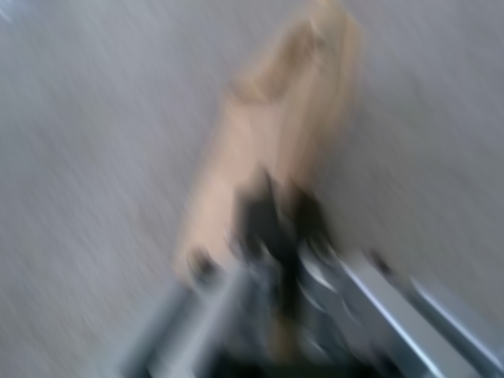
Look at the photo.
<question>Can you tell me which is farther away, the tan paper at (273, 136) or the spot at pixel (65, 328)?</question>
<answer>the spot at pixel (65, 328)</answer>
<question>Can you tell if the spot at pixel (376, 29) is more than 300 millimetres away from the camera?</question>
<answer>nope</answer>
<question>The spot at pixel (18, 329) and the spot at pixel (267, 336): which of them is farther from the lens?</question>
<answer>the spot at pixel (18, 329)</answer>
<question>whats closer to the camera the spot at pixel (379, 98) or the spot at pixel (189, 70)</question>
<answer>the spot at pixel (379, 98)</answer>
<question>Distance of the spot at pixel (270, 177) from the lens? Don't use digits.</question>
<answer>one hundred thirty-eight millimetres</answer>
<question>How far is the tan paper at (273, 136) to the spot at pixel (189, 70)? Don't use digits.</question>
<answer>one hundred twenty-seven millimetres</answer>
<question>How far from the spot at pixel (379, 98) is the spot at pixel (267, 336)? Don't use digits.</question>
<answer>one hundred fifty-four millimetres</answer>
